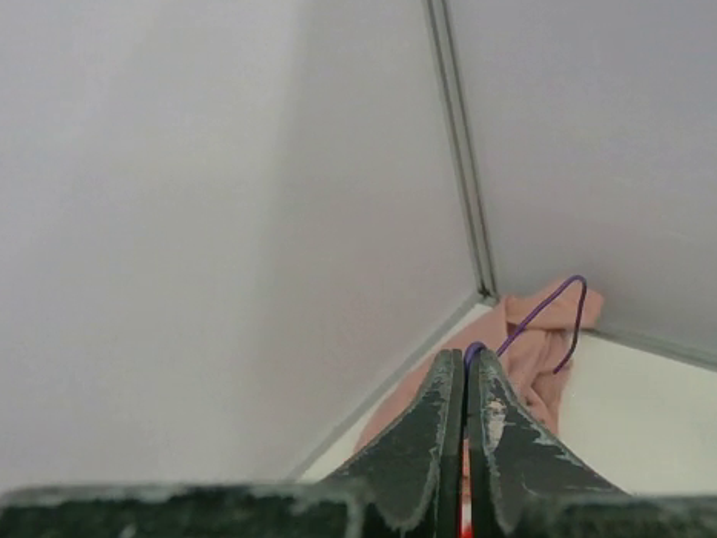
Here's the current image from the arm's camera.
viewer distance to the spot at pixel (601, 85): 34.3 inches
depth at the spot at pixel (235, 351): 34.2 inches
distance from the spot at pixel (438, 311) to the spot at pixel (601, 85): 18.7 inches
